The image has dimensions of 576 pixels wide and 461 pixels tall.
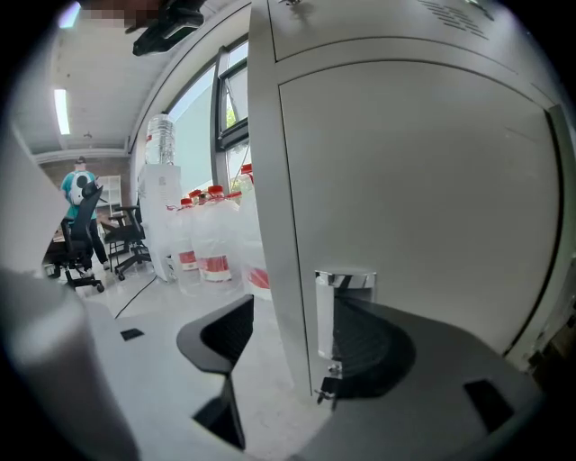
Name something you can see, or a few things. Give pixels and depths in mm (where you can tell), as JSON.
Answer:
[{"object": "chrome vertical handle", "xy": [325, 315], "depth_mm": 91}, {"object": "small key", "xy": [326, 388]}]

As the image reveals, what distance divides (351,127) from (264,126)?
6.3cm

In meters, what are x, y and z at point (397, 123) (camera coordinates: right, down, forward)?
(0.061, -0.062, 0.054)

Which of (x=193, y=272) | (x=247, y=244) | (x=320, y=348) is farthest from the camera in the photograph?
(x=193, y=272)

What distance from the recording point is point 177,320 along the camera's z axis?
42.5cm

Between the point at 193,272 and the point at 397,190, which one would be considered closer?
the point at 397,190

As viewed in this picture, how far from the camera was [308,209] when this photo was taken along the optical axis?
0.087 m

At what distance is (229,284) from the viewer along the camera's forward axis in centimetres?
45.5

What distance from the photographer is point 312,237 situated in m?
0.090

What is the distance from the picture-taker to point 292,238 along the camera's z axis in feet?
0.316

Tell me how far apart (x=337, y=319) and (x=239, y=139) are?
1.227 meters

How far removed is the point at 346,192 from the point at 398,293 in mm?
84

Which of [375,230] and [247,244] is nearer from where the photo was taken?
[375,230]

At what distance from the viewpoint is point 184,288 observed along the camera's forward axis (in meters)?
0.614

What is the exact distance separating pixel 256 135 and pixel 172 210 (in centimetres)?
82.0

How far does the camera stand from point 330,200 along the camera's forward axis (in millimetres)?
80

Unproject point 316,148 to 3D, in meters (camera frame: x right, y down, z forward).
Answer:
(0.016, -0.052, 0.076)

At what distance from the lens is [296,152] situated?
8.3 cm
